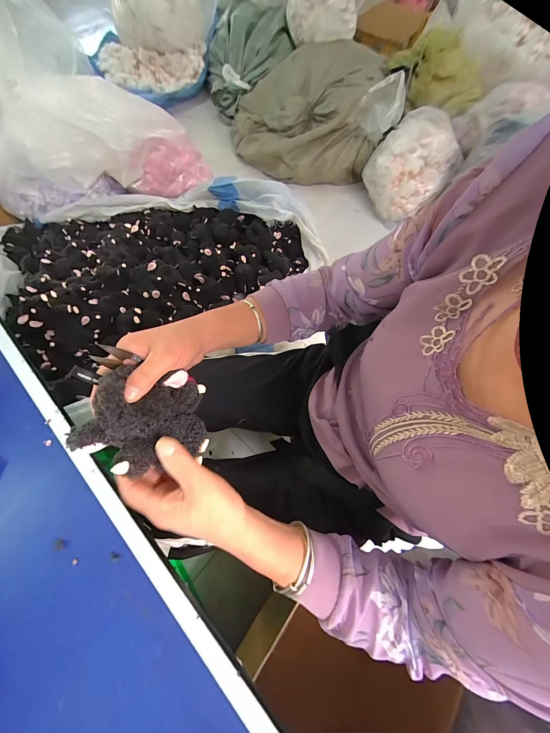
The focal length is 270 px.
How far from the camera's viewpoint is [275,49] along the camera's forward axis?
4.859 ft

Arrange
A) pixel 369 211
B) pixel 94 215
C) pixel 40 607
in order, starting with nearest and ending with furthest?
1. pixel 40 607
2. pixel 94 215
3. pixel 369 211

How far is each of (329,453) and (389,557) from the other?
14.4cm

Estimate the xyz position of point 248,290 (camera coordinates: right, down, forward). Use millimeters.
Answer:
(-107, -305, 1065)

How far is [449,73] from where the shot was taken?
1175 millimetres

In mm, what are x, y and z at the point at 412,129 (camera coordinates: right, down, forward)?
(544, -937, 1051)

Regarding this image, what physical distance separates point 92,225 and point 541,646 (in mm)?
1555

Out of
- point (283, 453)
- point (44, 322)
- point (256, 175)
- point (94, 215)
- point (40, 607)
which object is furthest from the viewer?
point (256, 175)

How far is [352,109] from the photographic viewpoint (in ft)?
3.762

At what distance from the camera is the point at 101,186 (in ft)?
3.632

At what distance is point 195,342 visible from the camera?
31.1cm

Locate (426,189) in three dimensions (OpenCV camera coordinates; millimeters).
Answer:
(622, -728, 1093)

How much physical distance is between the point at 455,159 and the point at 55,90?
4.667ft

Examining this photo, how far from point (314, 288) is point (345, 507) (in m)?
0.327

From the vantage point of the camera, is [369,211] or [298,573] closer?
[298,573]

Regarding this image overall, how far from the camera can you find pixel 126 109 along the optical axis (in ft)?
3.362

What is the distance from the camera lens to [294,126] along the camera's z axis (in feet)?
4.079

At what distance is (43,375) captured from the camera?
84.0 cm

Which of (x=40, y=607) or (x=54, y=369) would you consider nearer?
(x=40, y=607)

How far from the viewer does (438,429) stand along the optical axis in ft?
0.794

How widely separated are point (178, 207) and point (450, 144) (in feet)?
3.672

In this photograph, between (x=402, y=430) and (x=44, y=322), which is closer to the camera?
(x=402, y=430)

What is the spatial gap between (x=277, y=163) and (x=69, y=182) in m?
0.874
